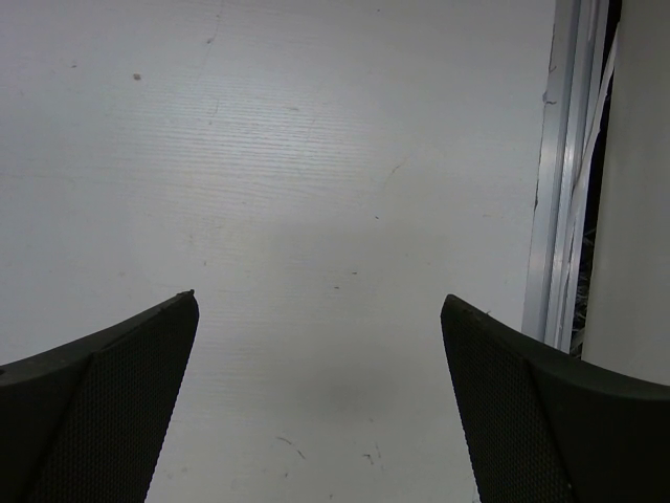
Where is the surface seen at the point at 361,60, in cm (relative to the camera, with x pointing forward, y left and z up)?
(38.2, -2.5, 18.5)

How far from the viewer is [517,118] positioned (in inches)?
15.62

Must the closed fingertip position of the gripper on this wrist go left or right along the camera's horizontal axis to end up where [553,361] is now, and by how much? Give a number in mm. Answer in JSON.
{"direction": "right", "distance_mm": 53}

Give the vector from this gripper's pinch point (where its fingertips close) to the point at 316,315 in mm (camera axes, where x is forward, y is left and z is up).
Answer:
(250, 12, -40)

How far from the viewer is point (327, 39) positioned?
378mm

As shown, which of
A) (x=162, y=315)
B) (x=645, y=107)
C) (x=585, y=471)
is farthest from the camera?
(x=645, y=107)

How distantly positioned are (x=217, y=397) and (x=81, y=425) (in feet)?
1.113

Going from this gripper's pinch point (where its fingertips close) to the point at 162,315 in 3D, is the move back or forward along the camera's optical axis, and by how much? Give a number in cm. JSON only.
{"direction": "back", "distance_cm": 2.9}

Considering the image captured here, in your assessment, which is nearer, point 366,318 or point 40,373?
point 40,373

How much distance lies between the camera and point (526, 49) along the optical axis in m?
0.392

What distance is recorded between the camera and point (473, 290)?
407 mm

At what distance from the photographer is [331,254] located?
39.5cm

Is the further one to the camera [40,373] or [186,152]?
[186,152]

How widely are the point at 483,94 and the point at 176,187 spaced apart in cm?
30.5

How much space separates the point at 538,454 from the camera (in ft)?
0.261

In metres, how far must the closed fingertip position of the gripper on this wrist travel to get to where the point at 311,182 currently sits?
0.255

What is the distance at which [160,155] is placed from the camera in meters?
0.377

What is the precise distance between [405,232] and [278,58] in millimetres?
201

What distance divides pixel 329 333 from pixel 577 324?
0.277m

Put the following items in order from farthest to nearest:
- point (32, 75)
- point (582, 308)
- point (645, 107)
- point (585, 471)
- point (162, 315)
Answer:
point (582, 308) > point (645, 107) > point (32, 75) > point (162, 315) > point (585, 471)

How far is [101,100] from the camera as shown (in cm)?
36.9

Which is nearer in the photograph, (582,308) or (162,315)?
(162,315)

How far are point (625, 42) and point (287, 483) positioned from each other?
57.6 centimetres

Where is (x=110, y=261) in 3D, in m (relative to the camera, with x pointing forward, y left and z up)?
(0.382, 0.211, -0.003)

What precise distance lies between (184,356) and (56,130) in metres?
0.341

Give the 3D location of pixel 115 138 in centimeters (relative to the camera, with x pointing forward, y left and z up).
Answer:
(37.3, 20.2, 10.9)

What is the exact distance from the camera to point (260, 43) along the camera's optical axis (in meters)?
0.374
